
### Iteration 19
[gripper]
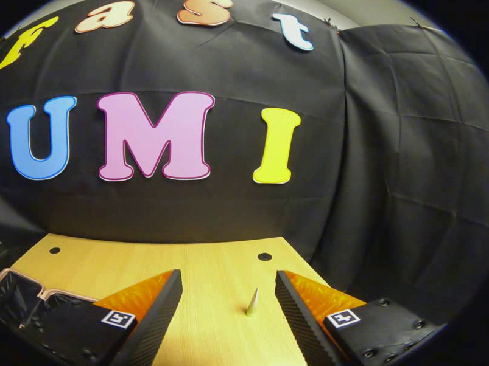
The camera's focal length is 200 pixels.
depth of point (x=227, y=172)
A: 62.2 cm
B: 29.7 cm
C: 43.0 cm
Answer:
A: 62.2 cm
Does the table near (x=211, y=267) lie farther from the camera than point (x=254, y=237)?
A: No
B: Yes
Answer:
A: No

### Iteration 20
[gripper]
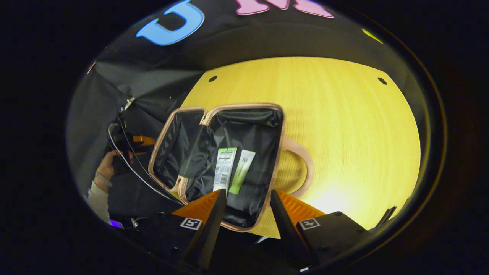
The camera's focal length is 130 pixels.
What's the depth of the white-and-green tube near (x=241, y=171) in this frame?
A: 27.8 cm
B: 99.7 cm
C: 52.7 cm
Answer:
A: 27.8 cm

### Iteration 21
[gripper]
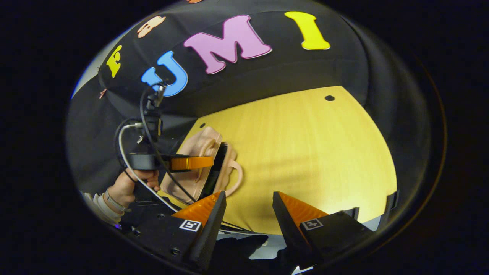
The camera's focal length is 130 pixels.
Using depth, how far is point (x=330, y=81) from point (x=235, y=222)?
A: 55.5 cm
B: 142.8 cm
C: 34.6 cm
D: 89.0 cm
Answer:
D: 89.0 cm
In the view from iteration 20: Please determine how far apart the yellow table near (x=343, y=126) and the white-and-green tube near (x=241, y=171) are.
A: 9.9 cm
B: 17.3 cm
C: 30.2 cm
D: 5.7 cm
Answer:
C: 30.2 cm
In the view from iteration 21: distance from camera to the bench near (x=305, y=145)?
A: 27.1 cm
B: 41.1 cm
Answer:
B: 41.1 cm
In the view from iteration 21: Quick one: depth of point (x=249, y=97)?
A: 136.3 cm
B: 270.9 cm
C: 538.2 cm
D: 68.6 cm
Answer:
D: 68.6 cm
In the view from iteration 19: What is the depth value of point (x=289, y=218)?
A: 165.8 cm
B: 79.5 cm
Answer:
B: 79.5 cm
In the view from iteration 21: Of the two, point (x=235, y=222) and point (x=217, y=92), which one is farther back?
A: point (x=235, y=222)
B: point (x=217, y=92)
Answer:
B: point (x=217, y=92)
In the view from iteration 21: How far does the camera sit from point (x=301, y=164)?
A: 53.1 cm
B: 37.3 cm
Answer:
B: 37.3 cm
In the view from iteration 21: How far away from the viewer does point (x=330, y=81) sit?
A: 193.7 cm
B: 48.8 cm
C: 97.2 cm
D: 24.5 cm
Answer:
B: 48.8 cm
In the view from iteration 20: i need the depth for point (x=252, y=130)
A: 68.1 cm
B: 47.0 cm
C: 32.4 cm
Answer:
C: 32.4 cm
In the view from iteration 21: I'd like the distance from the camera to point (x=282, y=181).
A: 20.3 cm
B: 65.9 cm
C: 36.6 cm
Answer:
C: 36.6 cm
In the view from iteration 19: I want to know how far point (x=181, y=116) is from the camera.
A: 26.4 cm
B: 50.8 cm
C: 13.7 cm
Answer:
B: 50.8 cm
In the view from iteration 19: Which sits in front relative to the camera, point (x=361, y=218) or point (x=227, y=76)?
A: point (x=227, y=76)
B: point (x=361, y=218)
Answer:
A: point (x=227, y=76)
